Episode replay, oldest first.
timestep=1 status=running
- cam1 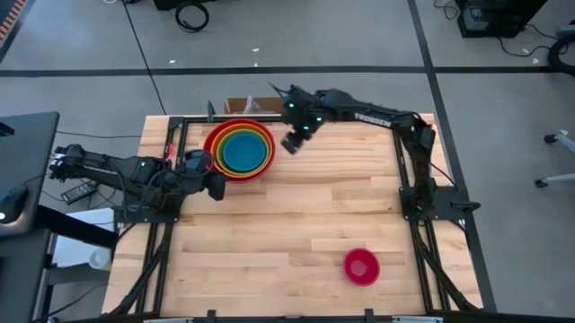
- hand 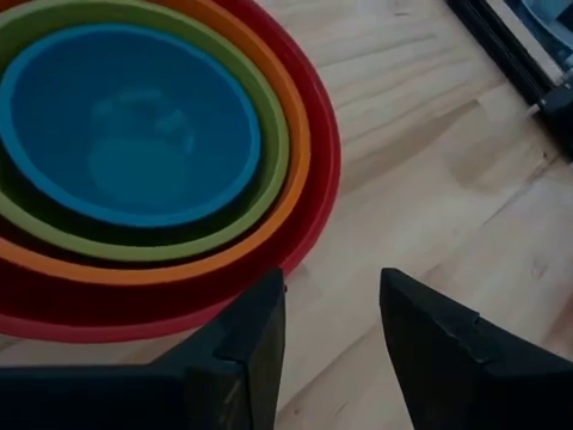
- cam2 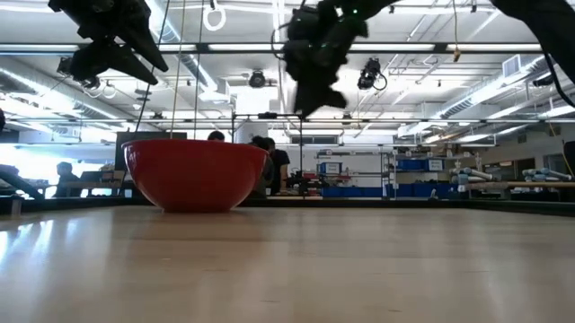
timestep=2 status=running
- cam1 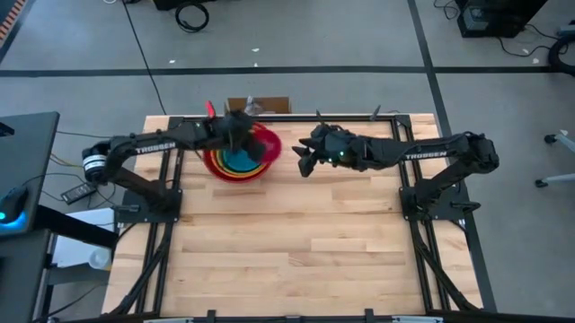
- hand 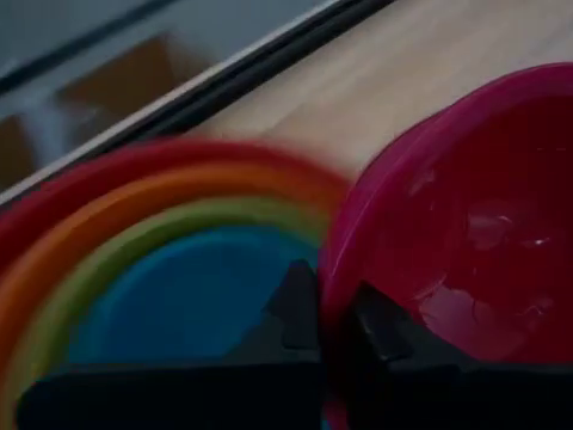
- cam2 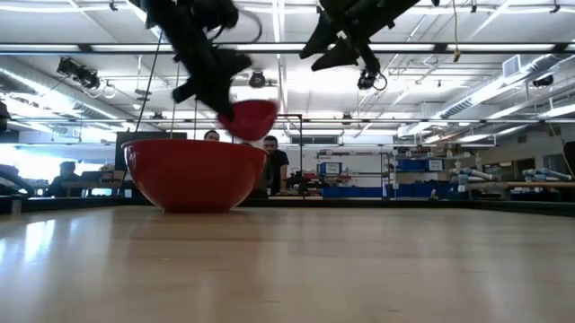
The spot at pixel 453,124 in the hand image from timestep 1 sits 19.8 in from the camera.
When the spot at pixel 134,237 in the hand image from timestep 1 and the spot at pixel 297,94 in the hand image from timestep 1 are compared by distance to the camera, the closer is the spot at pixel 134,237 in the hand image from timestep 1.
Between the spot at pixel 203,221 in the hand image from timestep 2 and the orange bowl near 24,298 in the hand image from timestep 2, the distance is 3.5 in.
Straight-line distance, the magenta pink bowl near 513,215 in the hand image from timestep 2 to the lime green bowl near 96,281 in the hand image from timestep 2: 7.5 in.
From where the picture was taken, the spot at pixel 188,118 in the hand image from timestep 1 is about 11.8 in away.
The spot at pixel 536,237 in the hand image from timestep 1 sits 18.6 in from the camera.
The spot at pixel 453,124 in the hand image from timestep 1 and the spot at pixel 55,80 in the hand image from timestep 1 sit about 17.6 in from each other.
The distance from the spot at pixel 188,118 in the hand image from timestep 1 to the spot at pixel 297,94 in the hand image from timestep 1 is 3.4 in.
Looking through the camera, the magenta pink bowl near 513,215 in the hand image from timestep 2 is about 5.5 in away.
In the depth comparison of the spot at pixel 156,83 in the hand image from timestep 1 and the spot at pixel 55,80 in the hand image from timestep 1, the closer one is the spot at pixel 55,80 in the hand image from timestep 1.
